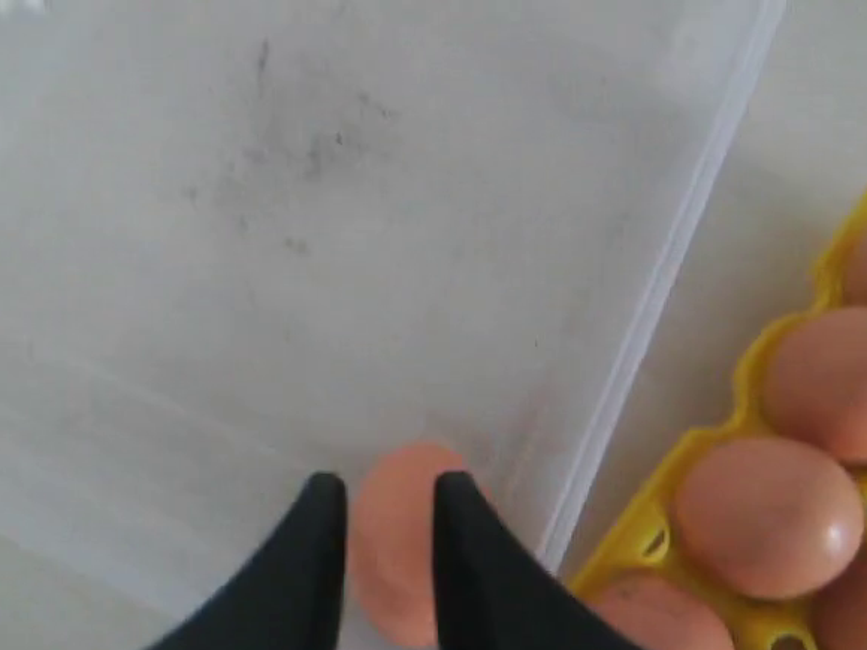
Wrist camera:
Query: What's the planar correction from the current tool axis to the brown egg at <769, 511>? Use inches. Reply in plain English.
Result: To line the gripper up with the brown egg at <769, 511> in its own frame, it should move 3.6 inches to the right and 1.3 inches down.
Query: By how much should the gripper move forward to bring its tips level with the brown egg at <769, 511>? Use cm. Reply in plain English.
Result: The brown egg at <769, 511> lies ahead of the gripper tips, along the gripper axis, by 5.1 centimetres.
